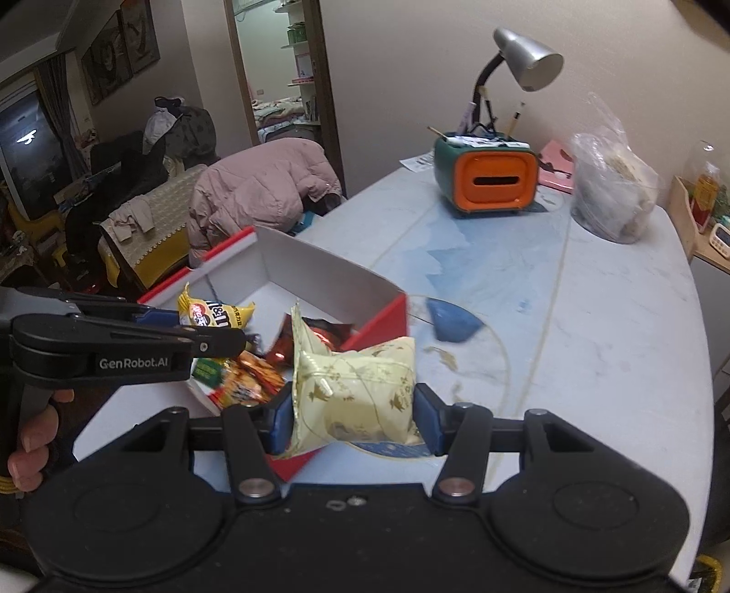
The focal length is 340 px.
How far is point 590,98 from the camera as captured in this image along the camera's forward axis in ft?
1.64

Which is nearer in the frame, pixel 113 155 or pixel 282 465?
pixel 282 465

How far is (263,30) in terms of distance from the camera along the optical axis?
8.868ft

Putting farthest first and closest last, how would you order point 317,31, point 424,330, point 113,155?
point 113,155 > point 317,31 > point 424,330

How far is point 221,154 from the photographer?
1828 mm

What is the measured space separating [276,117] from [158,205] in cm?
215.6

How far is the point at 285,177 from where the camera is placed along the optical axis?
1.05m

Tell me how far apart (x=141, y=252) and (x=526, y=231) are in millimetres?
1745

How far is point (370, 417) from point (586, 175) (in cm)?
67.0

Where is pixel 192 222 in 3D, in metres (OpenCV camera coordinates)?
(-0.590, -0.313, 1.075)

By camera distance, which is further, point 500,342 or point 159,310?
point 500,342

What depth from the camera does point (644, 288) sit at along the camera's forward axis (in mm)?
435

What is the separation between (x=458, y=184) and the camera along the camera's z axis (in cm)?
57.2

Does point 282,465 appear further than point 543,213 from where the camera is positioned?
No

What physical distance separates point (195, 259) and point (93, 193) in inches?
54.66

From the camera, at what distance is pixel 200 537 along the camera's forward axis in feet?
0.13

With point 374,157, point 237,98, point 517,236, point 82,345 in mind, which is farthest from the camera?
point 237,98

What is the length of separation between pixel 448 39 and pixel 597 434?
1080mm

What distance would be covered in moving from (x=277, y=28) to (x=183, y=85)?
1907 millimetres

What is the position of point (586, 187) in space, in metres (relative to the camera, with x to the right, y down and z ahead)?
(0.455, -0.245, 0.534)

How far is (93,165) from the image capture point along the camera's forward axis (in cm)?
276.5

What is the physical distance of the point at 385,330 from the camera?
0.33 metres

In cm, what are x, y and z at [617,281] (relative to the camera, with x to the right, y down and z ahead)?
(44.0, -4.9, 45.5)
